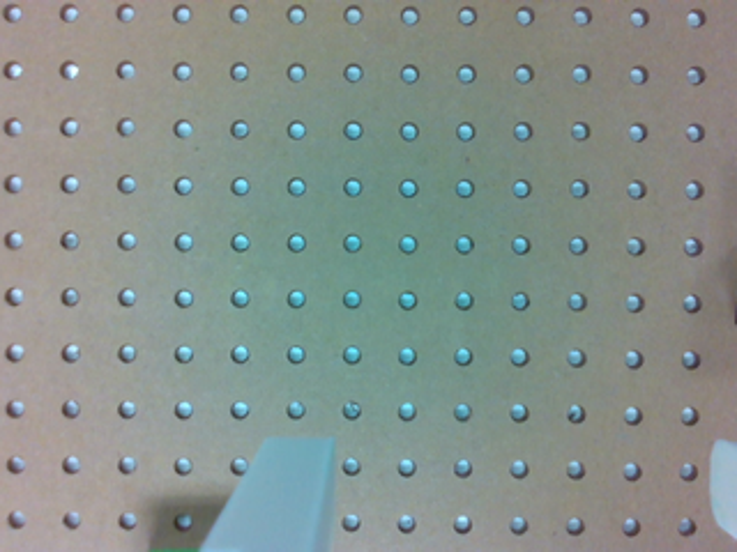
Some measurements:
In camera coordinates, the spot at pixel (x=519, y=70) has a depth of 0.318 m.
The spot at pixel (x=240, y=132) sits 0.318 m from the camera.
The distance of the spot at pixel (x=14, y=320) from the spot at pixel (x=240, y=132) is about 0.132 m.
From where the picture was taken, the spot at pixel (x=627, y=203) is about 0.318 m away.
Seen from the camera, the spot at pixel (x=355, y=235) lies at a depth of 0.319 m.
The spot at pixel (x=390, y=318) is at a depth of 0.319 m.
